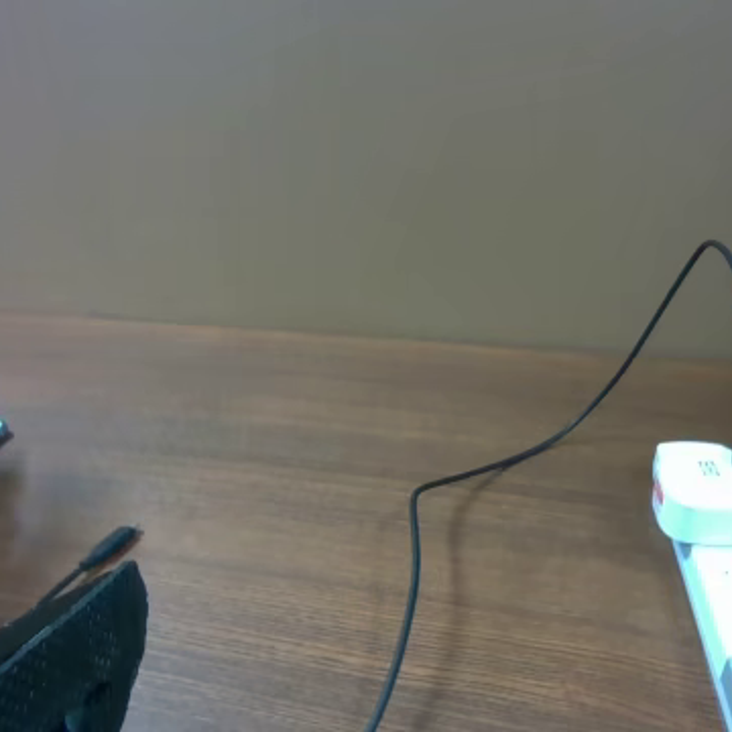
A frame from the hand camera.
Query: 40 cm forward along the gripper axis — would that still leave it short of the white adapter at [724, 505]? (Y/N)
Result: N
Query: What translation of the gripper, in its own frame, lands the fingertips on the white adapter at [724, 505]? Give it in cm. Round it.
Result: right: 13 cm, down: 13 cm, forward: 20 cm
